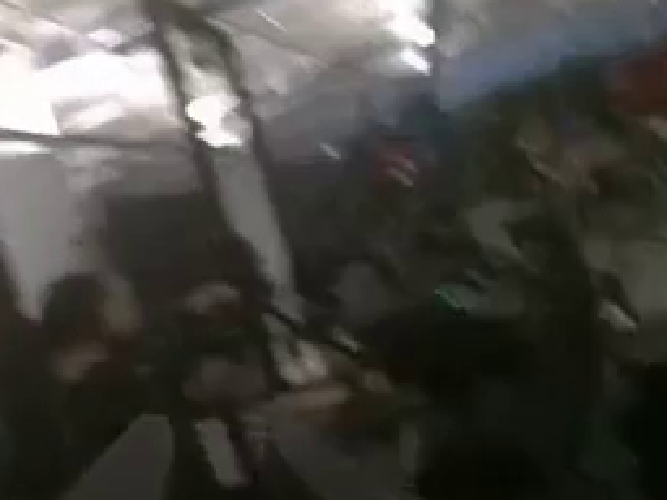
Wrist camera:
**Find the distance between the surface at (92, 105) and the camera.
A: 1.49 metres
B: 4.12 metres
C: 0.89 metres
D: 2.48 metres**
B

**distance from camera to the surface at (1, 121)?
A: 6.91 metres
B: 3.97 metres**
B

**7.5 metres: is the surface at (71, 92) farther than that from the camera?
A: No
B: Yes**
A

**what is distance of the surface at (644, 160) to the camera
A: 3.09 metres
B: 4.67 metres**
B

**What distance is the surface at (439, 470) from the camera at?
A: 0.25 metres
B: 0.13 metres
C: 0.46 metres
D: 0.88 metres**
C

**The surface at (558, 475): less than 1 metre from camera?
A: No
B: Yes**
B

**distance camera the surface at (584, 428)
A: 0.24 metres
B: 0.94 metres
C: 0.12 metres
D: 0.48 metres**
D

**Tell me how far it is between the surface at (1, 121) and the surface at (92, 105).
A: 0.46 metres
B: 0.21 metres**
A

